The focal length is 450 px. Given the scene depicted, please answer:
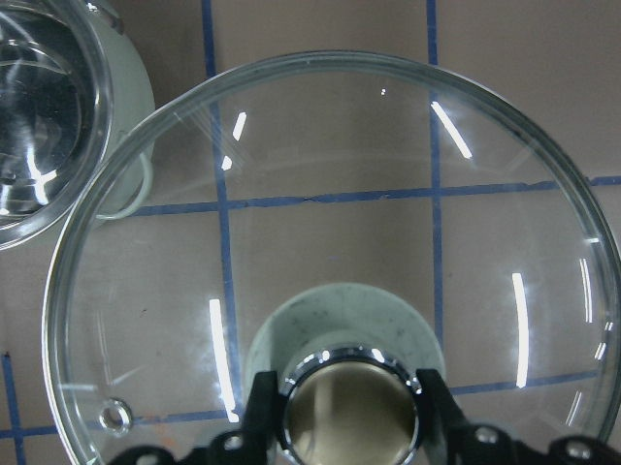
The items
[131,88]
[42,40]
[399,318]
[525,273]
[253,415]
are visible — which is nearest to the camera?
[253,415]

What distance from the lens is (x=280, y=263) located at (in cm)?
49.7

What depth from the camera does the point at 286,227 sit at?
49.3 centimetres

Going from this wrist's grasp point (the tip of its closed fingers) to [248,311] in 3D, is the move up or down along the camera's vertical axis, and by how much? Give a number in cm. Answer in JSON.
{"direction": "down", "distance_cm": 3.1}

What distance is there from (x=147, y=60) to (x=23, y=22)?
10.9 centimetres

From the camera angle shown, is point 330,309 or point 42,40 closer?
point 330,309

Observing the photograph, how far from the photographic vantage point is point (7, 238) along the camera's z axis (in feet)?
1.13

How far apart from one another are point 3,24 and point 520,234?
0.56 metres

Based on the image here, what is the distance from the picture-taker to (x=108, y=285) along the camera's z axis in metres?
0.44

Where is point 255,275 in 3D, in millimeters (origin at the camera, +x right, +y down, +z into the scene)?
(-67, 51, 497)

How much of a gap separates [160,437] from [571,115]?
0.56 m

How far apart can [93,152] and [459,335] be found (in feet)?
1.39

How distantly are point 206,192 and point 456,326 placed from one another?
323 millimetres

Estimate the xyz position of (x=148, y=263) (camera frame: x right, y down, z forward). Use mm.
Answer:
(-177, 36, 473)

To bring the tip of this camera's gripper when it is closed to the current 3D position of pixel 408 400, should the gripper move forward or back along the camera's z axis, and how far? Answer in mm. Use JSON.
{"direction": "back", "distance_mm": 27}

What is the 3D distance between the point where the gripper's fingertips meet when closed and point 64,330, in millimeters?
127

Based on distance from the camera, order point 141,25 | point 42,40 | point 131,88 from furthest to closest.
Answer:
point 141,25, point 42,40, point 131,88

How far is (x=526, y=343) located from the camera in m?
0.52

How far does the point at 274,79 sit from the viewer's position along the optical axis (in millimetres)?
200

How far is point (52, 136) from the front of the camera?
1.402 ft

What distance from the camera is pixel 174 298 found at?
1.553ft

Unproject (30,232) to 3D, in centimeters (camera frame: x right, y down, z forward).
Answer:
(-22.1, 0.3, 34.5)

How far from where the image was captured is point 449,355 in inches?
20.67

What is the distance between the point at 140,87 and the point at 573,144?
46.3cm

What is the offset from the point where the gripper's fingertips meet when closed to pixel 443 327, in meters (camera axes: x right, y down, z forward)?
(0.137, 0.054, 0.361)

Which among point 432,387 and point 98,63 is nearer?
point 432,387

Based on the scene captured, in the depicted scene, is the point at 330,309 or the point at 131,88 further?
the point at 131,88
